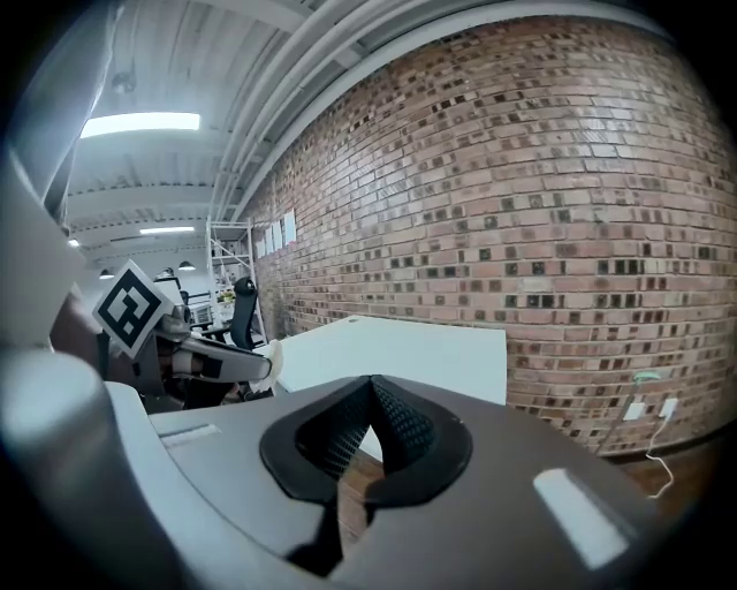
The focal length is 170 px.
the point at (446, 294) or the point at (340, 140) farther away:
The point at (340, 140)
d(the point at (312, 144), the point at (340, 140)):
37.3cm
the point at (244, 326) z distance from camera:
133.9cm
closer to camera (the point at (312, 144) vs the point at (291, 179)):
The point at (312, 144)
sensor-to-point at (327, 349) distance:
59.5cm
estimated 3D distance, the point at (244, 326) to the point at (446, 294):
161.4cm
